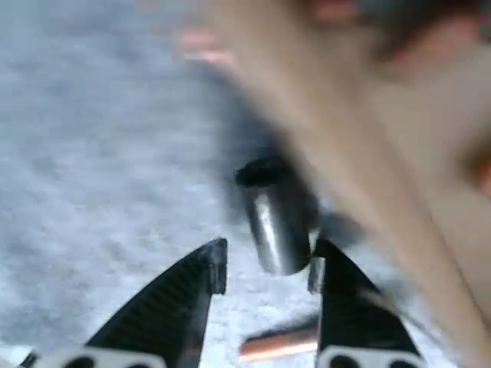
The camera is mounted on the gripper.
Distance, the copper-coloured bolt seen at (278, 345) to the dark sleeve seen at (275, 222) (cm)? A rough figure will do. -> 8cm
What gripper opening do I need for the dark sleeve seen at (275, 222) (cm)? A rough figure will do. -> 2cm
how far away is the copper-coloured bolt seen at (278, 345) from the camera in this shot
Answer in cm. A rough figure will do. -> 15cm
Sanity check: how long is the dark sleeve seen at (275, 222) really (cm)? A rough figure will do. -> 4cm
